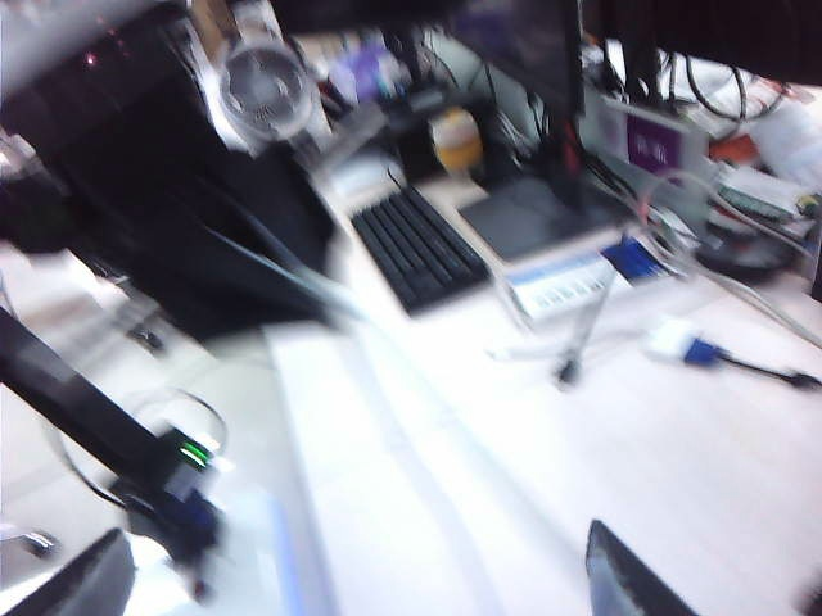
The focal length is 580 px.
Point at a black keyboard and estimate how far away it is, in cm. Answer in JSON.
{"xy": [427, 263], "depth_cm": 87.9}
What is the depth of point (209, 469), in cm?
56.4
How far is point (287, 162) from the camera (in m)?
0.231
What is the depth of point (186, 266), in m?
0.199
